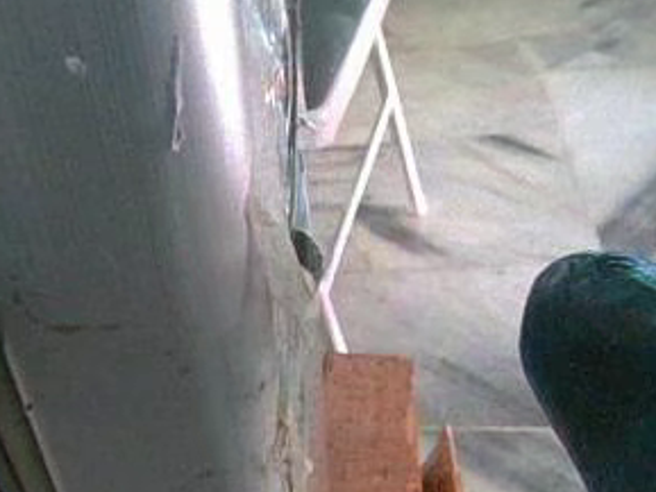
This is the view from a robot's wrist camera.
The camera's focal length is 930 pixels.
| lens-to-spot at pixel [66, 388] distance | 100 mm |
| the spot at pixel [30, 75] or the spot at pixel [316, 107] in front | the spot at pixel [30, 75] |
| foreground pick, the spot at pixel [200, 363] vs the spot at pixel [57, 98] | the spot at pixel [57, 98] |
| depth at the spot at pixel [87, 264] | 89 mm |
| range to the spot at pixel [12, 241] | 86 mm |
